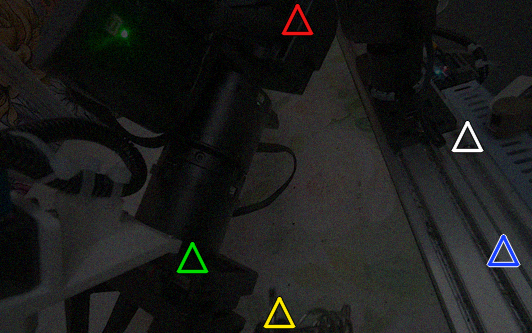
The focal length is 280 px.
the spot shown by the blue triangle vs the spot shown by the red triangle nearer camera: The spot shown by the red triangle
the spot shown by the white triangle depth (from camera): 29.9 cm
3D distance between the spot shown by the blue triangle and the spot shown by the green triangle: 24.2 cm
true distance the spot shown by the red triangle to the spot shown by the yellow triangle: 22.5 cm
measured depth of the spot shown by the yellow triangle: 25.7 cm
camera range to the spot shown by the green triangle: 15.8 cm
